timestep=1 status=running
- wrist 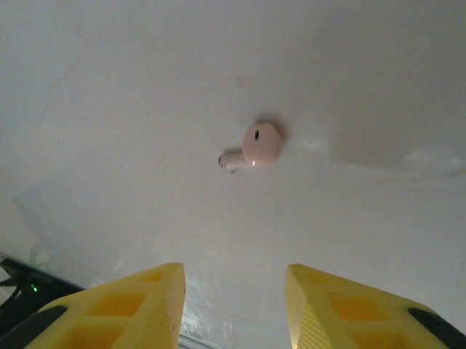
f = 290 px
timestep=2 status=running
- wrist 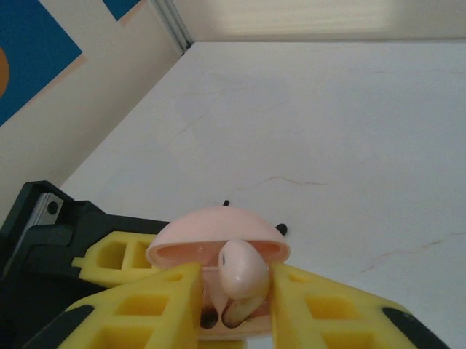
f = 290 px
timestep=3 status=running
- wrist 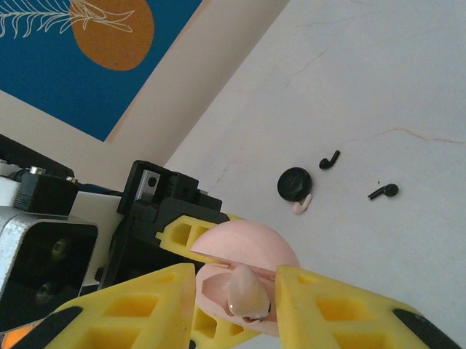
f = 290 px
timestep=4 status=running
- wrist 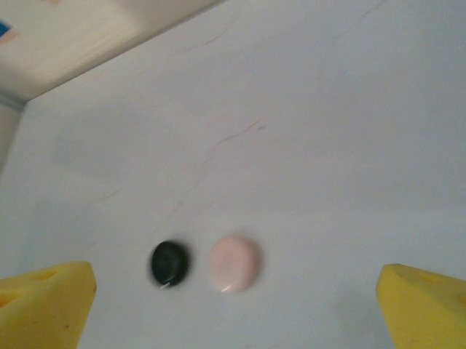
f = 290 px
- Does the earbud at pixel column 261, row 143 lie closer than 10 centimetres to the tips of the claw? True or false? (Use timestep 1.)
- true
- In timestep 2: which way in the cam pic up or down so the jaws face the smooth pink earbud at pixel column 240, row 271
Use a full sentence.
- In the wrist camera frame, the gripper points at the smooth pink earbud at pixel column 240, row 271 by going up.
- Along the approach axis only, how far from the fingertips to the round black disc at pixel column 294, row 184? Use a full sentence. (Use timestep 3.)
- The round black disc at pixel column 294, row 184 lies ahead of the gripper tips, along the gripper axis, by 26.7 centimetres.
